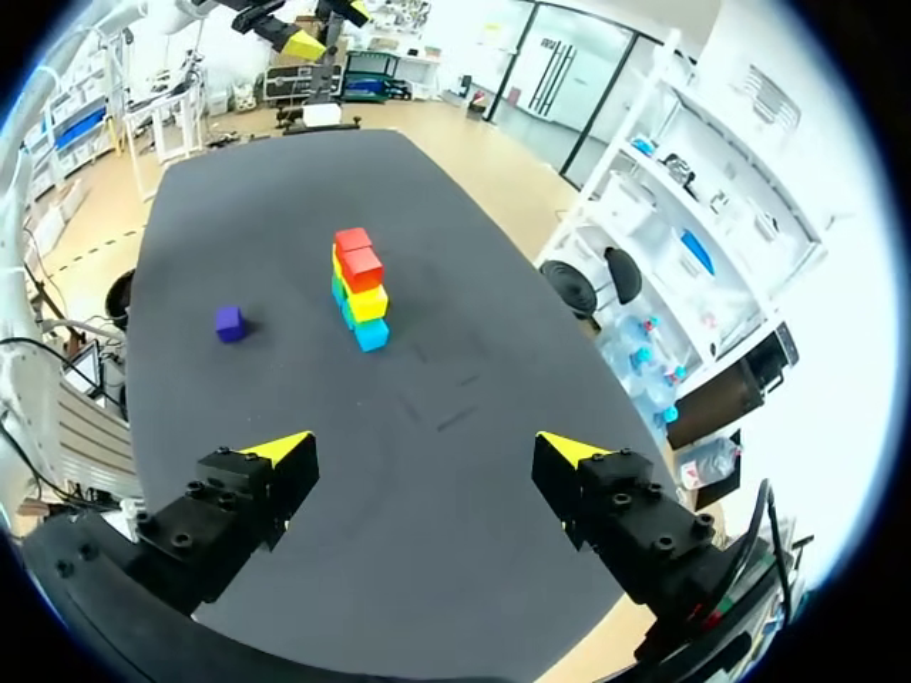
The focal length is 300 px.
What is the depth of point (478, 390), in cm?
36.4
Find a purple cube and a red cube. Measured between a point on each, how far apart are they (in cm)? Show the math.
Purple cube: pixel (229, 320), depth ≈ 28.4 cm
Red cube: pixel (362, 269), depth ≈ 26.5 cm
Difference in the image plane ≈ 17.2 cm
Depth difference = 28.4 − 26.5 = 1.9 cm
Straight-line distance = √(difference in the image plane² + depth difference²) = √(17.2² + 1.9²) = 17.3 cm
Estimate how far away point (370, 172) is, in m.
0.57
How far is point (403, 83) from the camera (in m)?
3.24
